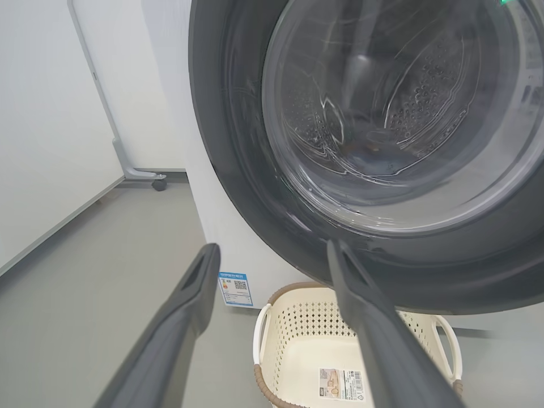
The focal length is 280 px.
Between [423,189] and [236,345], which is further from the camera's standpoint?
[236,345]

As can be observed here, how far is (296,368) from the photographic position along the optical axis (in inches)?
20.23

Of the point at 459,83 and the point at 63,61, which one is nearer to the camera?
the point at 459,83

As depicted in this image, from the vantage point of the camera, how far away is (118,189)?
119.8cm

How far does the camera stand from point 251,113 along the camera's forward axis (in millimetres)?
390

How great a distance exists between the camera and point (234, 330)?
60.6cm

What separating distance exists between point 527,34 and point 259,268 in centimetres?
50.5

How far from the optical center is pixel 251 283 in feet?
1.901

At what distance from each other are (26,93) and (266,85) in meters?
0.760

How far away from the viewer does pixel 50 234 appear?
33.19 inches

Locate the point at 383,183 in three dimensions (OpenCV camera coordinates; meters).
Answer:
(0.174, -0.032, 0.436)

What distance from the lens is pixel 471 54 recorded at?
1.099 feet

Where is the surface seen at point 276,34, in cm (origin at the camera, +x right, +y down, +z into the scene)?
(0.6, -20.8, 34.7)

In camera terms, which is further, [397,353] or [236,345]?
[236,345]

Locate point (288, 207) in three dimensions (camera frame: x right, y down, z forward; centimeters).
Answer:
(2.6, 0.6, 42.9)

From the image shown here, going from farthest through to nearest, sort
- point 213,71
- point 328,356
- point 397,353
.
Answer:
point 328,356
point 213,71
point 397,353

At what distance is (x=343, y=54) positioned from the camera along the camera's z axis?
37.5cm

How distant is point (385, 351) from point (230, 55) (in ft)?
1.201

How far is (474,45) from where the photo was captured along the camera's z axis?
33.0 centimetres

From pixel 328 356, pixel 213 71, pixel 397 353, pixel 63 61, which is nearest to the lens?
pixel 397 353

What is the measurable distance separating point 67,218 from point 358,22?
977 mm

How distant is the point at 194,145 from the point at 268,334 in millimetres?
335

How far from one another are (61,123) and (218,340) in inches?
31.82
